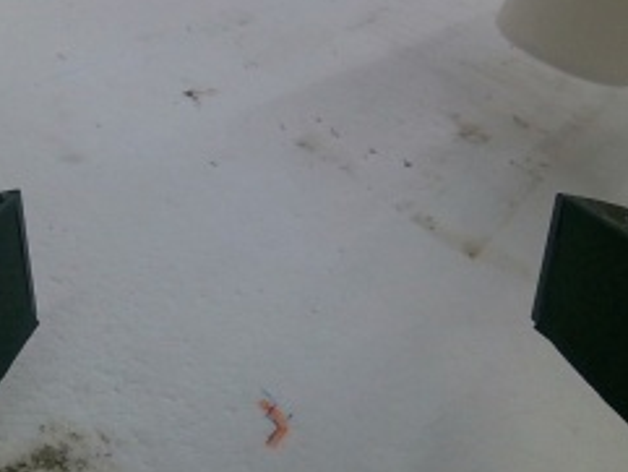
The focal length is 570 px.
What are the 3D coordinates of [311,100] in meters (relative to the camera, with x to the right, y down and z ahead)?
(-0.002, -0.057, 0.237)

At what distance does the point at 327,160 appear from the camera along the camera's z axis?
8.26 inches

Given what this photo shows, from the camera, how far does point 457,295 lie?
0.177m

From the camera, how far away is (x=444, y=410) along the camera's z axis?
5.80 inches

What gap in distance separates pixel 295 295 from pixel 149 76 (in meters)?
0.119

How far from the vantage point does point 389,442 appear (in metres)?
0.138

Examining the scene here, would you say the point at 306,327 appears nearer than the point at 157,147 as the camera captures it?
Yes

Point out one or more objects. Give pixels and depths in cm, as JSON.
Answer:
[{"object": "tiny orange scrap", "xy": [274, 421], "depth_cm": 13.3}]

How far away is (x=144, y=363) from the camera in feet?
0.439

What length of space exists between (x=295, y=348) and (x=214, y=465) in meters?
0.037

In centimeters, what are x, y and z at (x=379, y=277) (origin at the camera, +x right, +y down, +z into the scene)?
(1.8, 1.2, 17.4)

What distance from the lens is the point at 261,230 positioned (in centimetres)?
17.6

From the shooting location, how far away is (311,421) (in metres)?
0.135

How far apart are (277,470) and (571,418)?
7.9 centimetres

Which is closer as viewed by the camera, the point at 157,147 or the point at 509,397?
the point at 509,397

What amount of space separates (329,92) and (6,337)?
188 millimetres

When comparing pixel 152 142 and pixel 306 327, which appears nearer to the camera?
pixel 306 327

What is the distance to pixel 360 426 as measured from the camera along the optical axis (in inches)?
5.44
